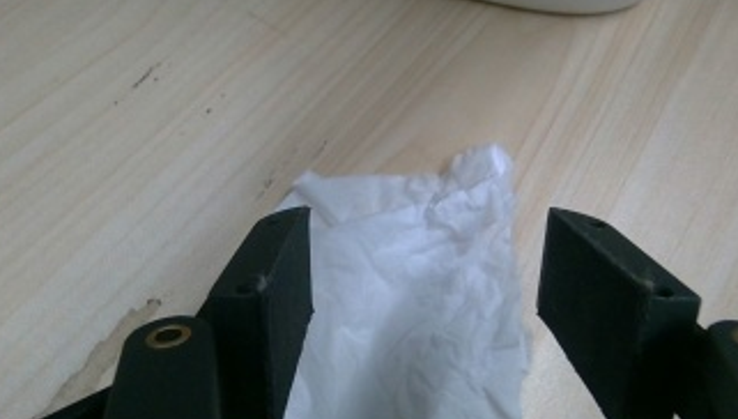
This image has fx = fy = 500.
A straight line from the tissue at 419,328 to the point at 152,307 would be 7.6 centimeters long.
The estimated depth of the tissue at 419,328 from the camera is 14.2 centimeters.
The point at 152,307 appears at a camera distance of 14.3 centimeters.
